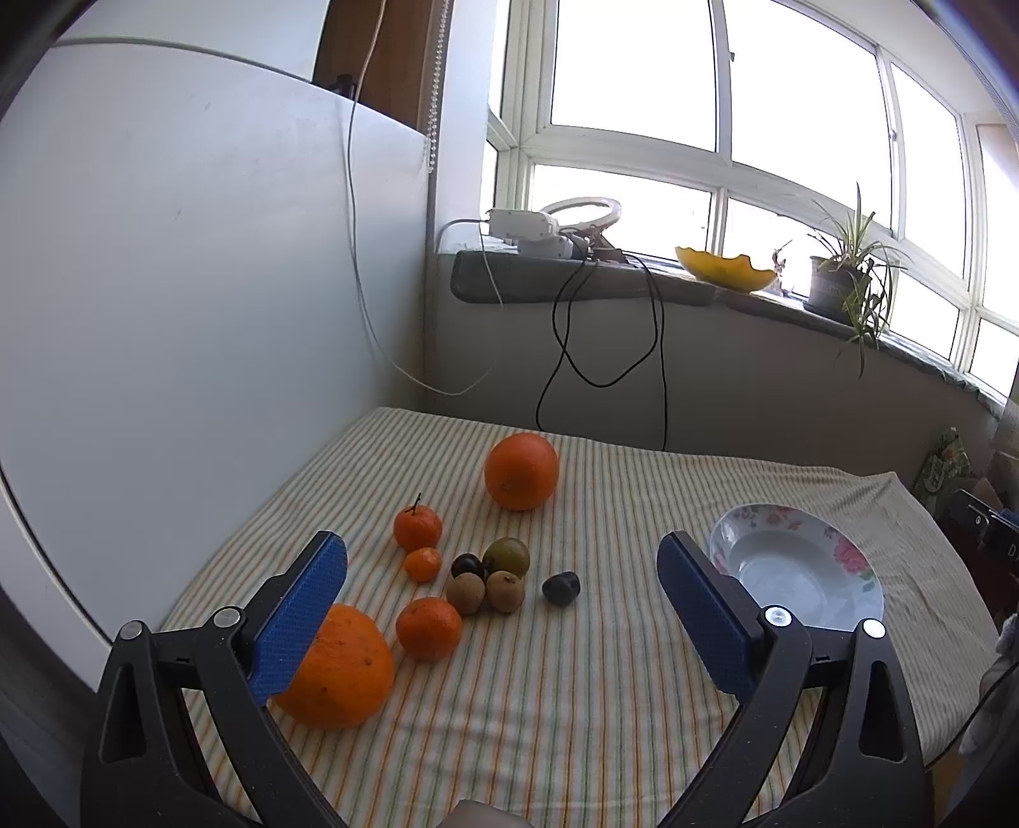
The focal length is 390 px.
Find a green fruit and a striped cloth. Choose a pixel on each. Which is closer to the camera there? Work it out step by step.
Green fruit: at (507, 556), depth ~ 26.0 cm
Striped cloth: at (585, 714), depth ~ 17.2 cm
Compare the depths: 17.2 < 26.0
Answer: striped cloth
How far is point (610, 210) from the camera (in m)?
0.859
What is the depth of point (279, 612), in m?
0.068
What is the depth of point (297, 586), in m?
0.078
